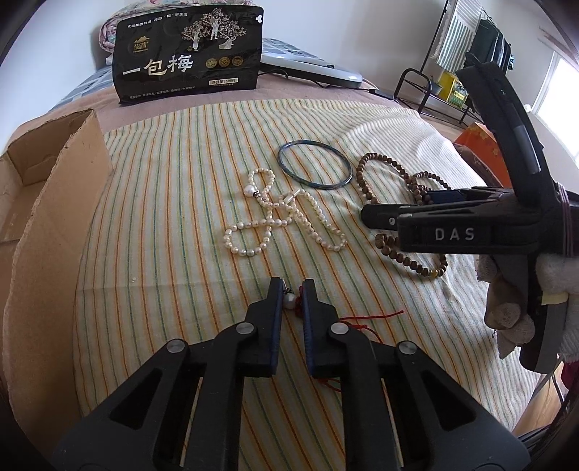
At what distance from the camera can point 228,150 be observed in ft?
0.621

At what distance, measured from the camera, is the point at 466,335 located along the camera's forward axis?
0.390ft

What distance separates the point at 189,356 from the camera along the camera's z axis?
61mm

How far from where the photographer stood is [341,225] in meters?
0.159

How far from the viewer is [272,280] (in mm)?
112

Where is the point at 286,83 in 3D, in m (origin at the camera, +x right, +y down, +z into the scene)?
(-0.007, -0.269, 0.351)

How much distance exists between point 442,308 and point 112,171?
0.302m

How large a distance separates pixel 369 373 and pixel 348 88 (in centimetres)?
50.2

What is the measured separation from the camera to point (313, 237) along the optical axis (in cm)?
14.8

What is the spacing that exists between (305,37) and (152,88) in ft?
5.037

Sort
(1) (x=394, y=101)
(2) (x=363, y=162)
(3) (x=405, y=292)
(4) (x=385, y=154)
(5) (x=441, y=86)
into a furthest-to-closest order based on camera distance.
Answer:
(5) (x=441, y=86) > (1) (x=394, y=101) > (4) (x=385, y=154) > (2) (x=363, y=162) > (3) (x=405, y=292)

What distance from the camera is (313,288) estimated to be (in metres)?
0.106

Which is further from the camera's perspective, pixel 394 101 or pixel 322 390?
pixel 394 101

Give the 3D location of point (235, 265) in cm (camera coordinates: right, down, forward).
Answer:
(-3.2, 2.1, 12.7)

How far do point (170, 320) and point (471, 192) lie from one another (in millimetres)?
240

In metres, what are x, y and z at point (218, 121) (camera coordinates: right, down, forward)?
(-0.080, -0.119, 0.219)

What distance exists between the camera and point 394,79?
1634 mm

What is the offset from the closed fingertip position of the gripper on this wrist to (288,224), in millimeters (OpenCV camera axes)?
(-1, -38, 20)

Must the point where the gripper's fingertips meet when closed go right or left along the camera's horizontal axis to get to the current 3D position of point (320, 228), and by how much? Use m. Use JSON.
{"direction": "right", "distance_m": 0.021}

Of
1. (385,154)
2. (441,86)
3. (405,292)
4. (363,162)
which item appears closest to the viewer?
(405,292)

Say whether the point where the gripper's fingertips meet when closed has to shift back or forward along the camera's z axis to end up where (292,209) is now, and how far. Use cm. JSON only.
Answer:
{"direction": "forward", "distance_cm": 2.5}

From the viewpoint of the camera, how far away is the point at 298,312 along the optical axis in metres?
0.116

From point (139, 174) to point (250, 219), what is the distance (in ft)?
0.363

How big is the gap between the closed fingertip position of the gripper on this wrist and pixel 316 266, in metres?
0.021

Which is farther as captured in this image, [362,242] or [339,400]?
[362,242]

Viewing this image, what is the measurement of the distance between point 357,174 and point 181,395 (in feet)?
0.673

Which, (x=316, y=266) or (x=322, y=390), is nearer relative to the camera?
(x=322, y=390)
